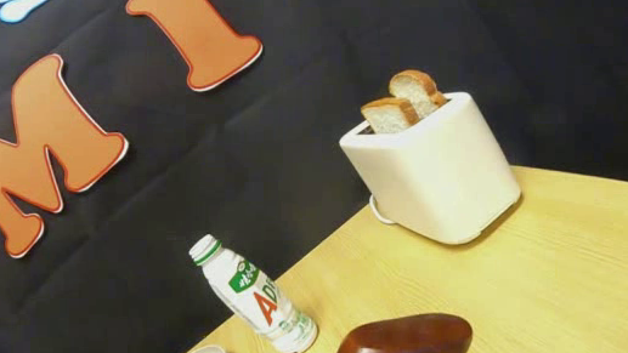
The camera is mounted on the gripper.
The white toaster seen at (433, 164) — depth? 0.366 meters
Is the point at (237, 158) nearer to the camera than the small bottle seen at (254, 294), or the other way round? The small bottle seen at (254, 294)
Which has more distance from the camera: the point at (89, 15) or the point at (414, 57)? The point at (414, 57)
